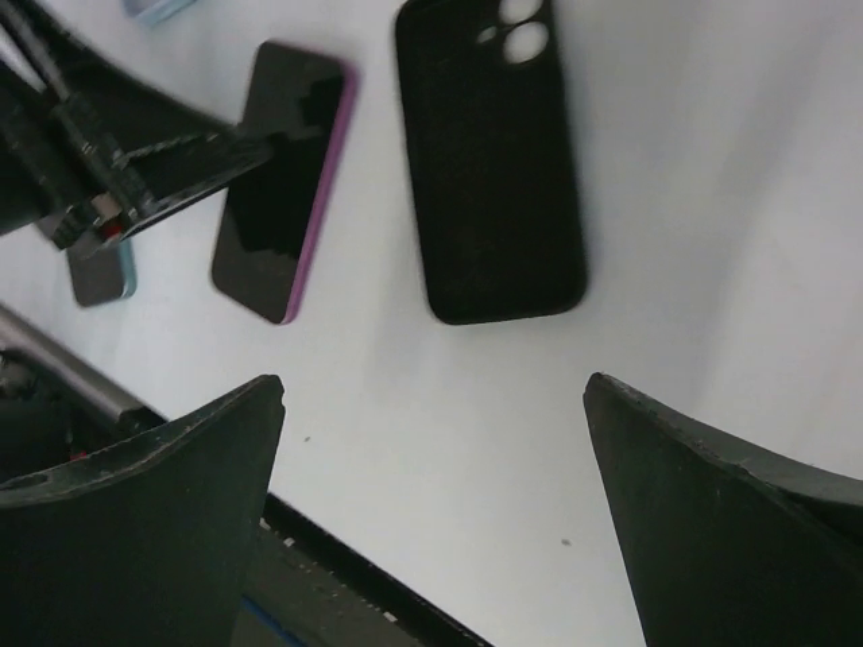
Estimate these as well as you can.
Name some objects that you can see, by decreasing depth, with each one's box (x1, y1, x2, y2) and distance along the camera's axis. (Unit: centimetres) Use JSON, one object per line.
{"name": "smartphone with pink edge", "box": [210, 42, 357, 325], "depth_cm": 28.5}
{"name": "black phone case", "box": [395, 0, 588, 325], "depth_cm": 23.9}

